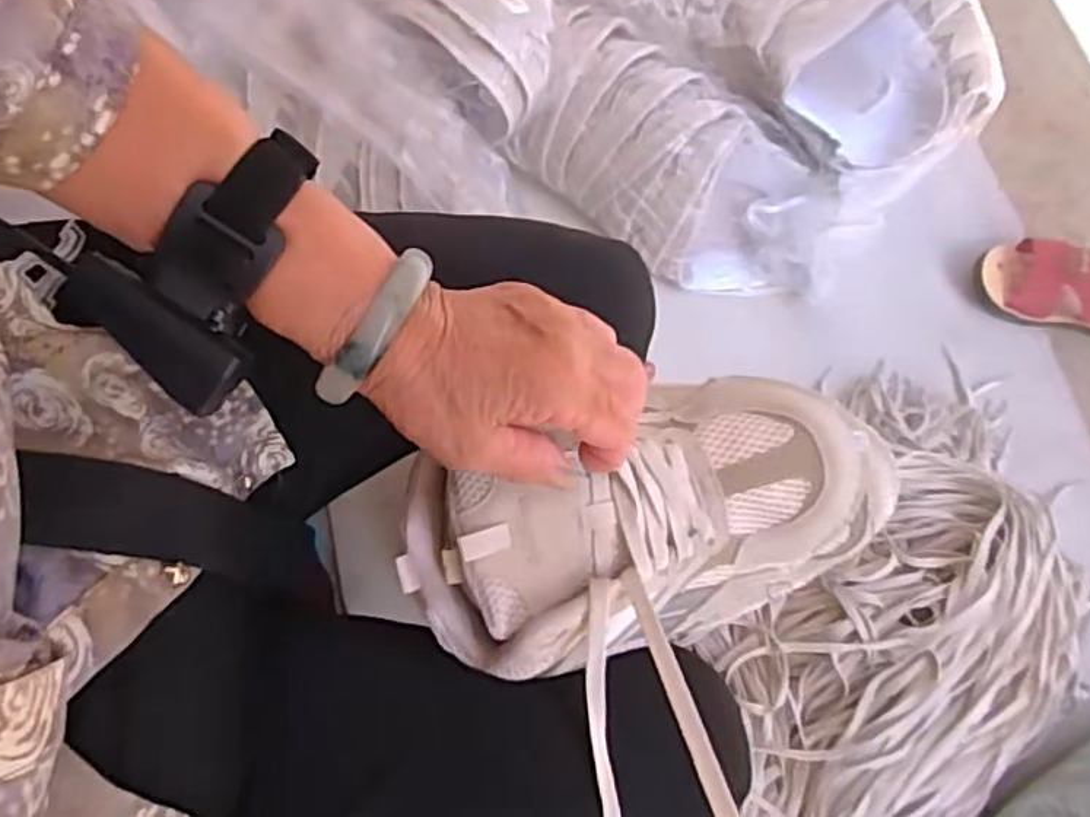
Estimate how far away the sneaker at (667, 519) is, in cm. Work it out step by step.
Edges: (412, 598), (887, 445)
Real size across the view ≈ 24.3 cm
Size in pixels = sqrt((887 - 412)^2 + (598 - 445)^2) = 499 px
Focal length ≈ 850 px
Distance = focal length * real size / size in pixels = 850 * 24.3 / 499 = 41.4 cm
